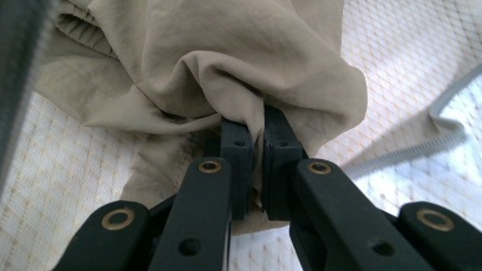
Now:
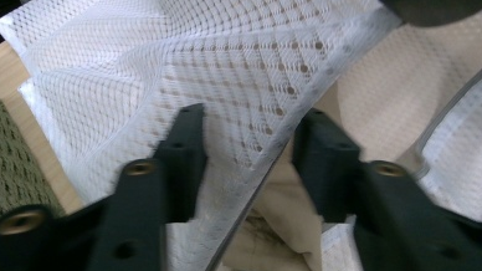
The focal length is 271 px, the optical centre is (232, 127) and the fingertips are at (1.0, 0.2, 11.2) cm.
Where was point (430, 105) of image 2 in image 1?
[449, 67]
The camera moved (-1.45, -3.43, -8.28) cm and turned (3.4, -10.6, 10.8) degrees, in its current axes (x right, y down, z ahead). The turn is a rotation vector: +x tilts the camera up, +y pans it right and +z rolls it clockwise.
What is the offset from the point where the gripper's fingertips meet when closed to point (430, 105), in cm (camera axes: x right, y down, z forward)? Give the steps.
Same point in image 1: (449, 67)
Lens distortion: small
Corrected for the turn = (449, 67) rotated by (-3.4, 10.6, -10.8) degrees = (524, 23)
Parallax in x = 524 - 430 = 94 px
Pixels from centre = 524 - 232 = 292 px
Depth = (focal length * move right - pixels from centre * move ahead) / parallax = (271 * (-1.45) - 292 * (-8.28)) / 94 = (-392.95 - (-2417.76)) / 94 = 2024.81 / 94 = 21.5 cm
Right of the camera ≈ 15.9 cm
Down from the camera ≈ -1.8 cm
From the fingertips = (right, down, depth) - fingertips = (15.9, -1.8, 21.5) - (1.0, 0.2, 11.2) = (14.9, -2.0, 10.3) cm
Would closing now pinch that exact spot? no
